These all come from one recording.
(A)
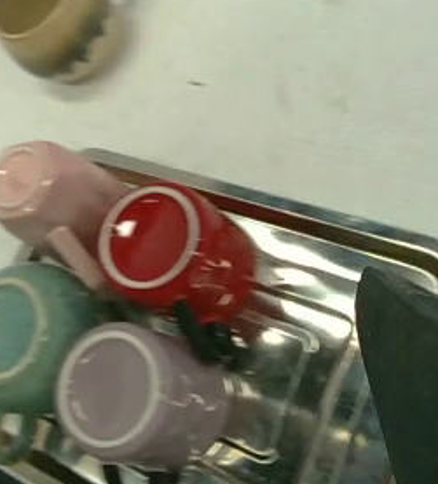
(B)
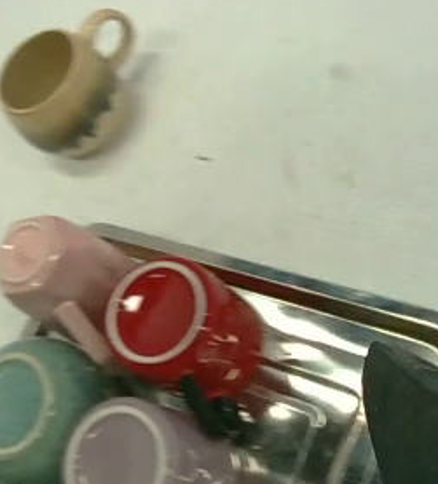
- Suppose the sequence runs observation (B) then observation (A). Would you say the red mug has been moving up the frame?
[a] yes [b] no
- a
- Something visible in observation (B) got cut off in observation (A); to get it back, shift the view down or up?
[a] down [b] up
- b
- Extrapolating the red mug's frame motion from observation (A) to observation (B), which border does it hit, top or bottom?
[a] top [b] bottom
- b
